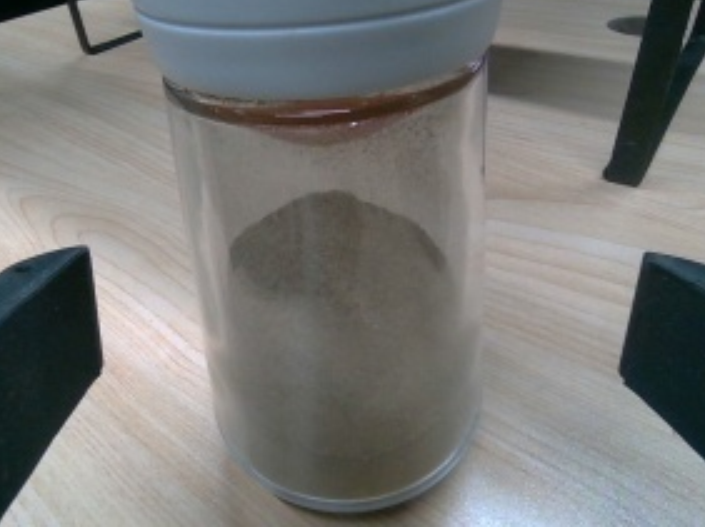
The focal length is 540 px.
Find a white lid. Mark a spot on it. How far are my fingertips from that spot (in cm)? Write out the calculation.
Where the fingertips would meet: pixel (351, 268), depth: about 11.2 cm
White lid: pixel (293, 13), depth: about 6.3 cm
Forward = object depth - fingertip depth = 6.3 - 11.2 = -4.9 cm
Right of the fingertips: about -1.1 cm
Down from the fingertips: about -3.3 cm
Distance = sqrt(forward^2 + right^2 + down^2) = sqrt((-4.9)^2 + (-1.1)^2 + (-3.3)^2) = 6.0 cm
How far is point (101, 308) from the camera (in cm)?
17.9
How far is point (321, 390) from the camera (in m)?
0.10
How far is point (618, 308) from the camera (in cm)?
16.2
